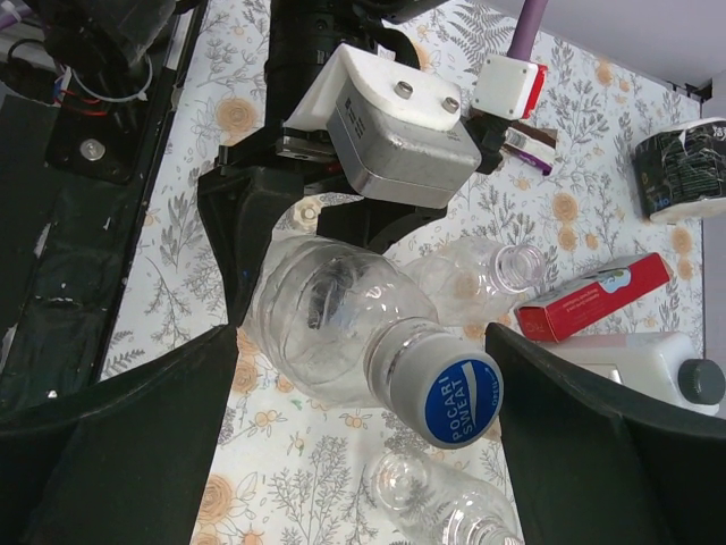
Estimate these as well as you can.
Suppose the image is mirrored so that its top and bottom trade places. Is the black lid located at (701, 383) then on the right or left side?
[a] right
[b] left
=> a
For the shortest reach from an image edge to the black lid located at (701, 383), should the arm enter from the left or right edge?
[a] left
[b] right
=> b
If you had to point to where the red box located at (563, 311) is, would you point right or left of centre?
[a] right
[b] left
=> a
